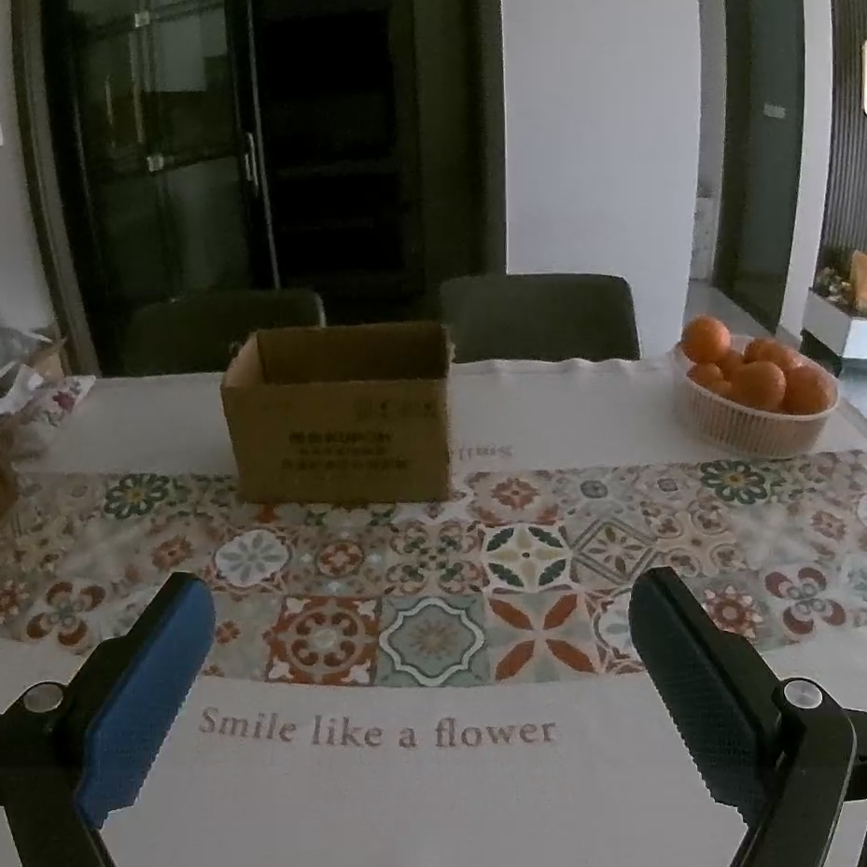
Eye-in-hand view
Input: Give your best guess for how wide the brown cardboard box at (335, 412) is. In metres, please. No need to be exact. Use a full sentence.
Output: From the image, the width of the brown cardboard box at (335, 412) is estimated at 0.23 metres.
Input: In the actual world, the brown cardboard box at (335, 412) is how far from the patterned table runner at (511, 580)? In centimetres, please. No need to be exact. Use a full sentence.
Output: A straight line from the brown cardboard box at (335, 412) to the patterned table runner at (511, 580) would be 23 centimetres long.
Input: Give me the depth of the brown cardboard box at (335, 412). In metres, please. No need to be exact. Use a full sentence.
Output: The brown cardboard box at (335, 412) is at a depth of 0.56 metres.
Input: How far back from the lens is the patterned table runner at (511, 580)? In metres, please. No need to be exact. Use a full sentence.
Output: Along the camera's viewing axis, the patterned table runner at (511, 580) is 0.51 metres out.
